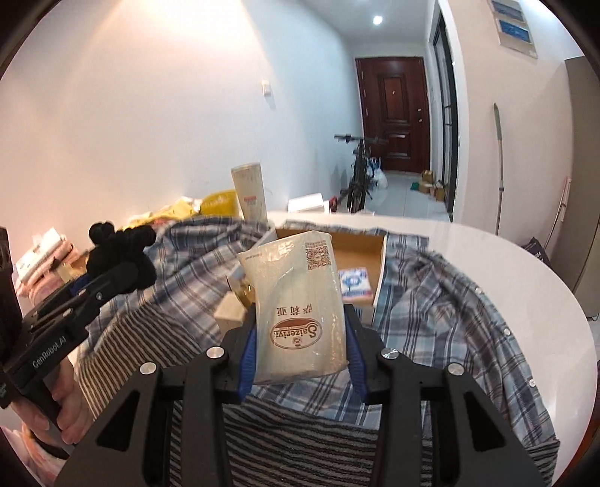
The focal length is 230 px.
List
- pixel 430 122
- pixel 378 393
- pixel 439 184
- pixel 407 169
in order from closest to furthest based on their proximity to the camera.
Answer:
pixel 378 393 → pixel 439 184 → pixel 430 122 → pixel 407 169

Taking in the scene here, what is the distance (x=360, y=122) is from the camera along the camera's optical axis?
3.405 metres

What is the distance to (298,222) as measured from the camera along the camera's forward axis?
62.0cm

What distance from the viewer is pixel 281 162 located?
1520mm

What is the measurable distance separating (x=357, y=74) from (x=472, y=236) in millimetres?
4014

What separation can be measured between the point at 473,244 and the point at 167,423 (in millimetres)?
592

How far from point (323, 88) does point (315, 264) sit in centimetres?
250.0

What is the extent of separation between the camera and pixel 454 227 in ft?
1.655

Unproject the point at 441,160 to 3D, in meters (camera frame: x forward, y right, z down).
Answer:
(2.465, 1.893, -1.190)

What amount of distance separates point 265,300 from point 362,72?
4.379 m

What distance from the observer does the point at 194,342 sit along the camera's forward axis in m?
0.284

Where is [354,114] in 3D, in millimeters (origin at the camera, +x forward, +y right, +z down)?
(3026, 850, -2090)

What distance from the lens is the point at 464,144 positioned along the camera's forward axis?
3.683 feet

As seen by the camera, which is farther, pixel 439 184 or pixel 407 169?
pixel 407 169

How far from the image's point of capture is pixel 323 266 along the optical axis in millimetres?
110

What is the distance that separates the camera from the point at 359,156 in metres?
2.341

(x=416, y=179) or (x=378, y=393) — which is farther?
(x=416, y=179)

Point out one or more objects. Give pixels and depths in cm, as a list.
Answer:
- open cardboard box (360,255): 43.7 cm
- striped towel (300,442): 15.3 cm
- small blue-and-white pack (354,281): 34.6 cm
- brown oval logo (296,333): 9.8 cm
- plaid shirt (443,300): 29.3 cm
- tall tube (249,195): 59.5 cm
